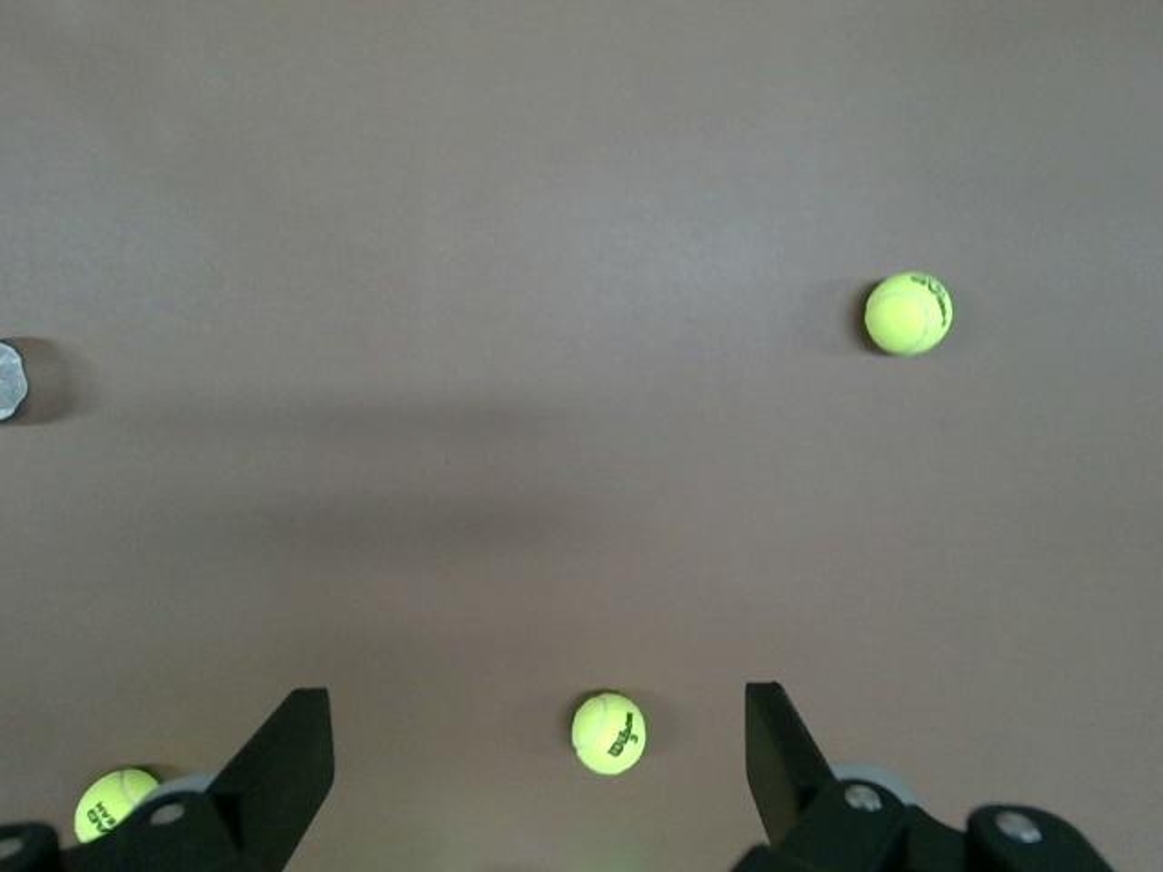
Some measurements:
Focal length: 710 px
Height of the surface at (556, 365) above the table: 0 cm
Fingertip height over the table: 47 cm
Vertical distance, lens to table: 62 cm
